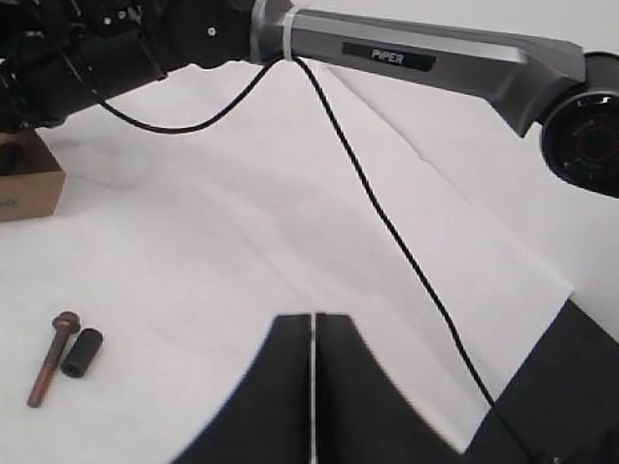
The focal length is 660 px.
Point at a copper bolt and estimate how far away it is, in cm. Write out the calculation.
Position in the image: (67, 323)
Endpoints: (26, 403), (72, 313)
Apparent size = √((72 − 26)² + (403 − 313)²) = 101 px
Actual size ≈ 6.9 cm
Depth = focal length × actual size / apparent size = 660 × 6.9 / 101 = 45.1 cm
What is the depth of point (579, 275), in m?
0.849
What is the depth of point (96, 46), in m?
0.456
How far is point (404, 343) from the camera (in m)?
0.647
